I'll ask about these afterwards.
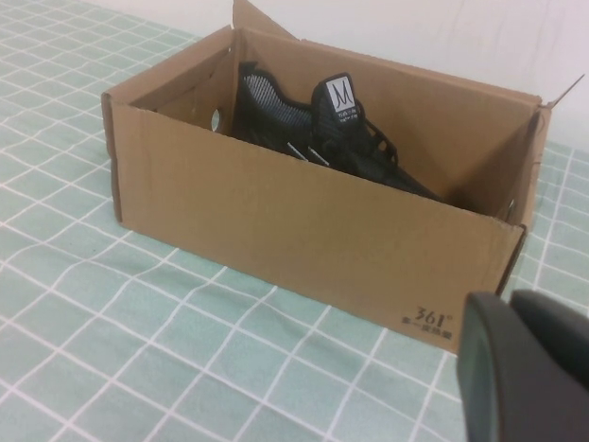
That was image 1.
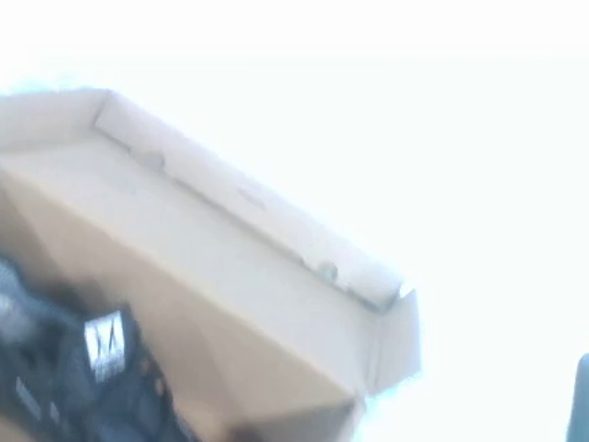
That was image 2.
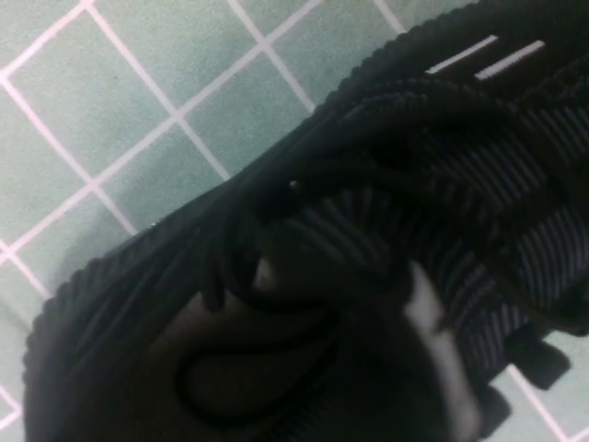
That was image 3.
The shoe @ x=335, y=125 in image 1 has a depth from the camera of 541mm.
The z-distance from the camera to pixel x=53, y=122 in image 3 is 242mm.
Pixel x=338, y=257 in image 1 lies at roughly 481mm from the camera.
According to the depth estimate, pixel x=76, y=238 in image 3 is 246mm from the camera.
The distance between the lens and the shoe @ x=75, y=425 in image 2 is 510mm.
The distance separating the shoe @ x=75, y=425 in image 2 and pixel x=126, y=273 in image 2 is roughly 112mm.
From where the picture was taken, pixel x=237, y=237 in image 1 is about 512mm away.
